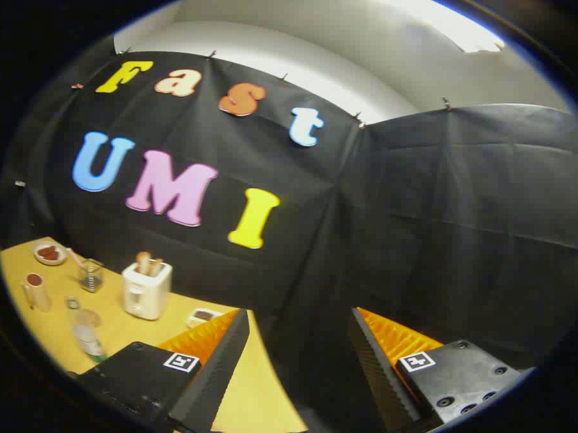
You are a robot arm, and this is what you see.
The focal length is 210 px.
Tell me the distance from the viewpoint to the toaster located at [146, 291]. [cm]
45.9cm
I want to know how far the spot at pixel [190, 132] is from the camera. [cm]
78.2cm
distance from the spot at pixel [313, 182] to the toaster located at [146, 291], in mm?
895mm
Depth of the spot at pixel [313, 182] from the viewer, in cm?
103.5cm
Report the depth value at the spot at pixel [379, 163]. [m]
0.934m
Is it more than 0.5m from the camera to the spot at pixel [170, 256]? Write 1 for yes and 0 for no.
1
